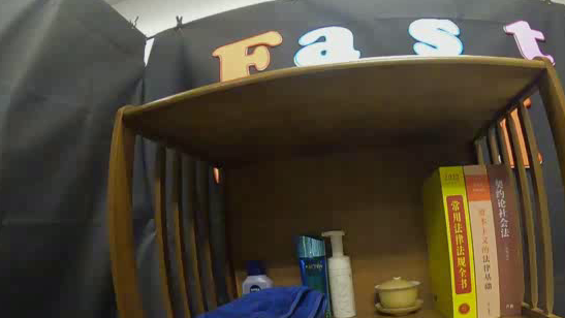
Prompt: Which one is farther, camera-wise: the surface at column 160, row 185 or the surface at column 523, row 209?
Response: surface at column 160, row 185

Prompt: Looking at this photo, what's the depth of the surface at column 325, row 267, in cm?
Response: 68.0

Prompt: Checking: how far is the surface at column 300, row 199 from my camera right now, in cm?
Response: 79.0

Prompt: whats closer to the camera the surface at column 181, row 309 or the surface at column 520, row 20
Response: surface at column 181, row 309

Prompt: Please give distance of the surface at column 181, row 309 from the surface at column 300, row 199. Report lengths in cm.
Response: 39.1

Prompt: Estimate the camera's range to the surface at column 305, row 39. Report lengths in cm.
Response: 126.6

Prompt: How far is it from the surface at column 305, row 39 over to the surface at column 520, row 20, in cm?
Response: 92.8

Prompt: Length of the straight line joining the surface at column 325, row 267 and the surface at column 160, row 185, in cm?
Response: 39.3

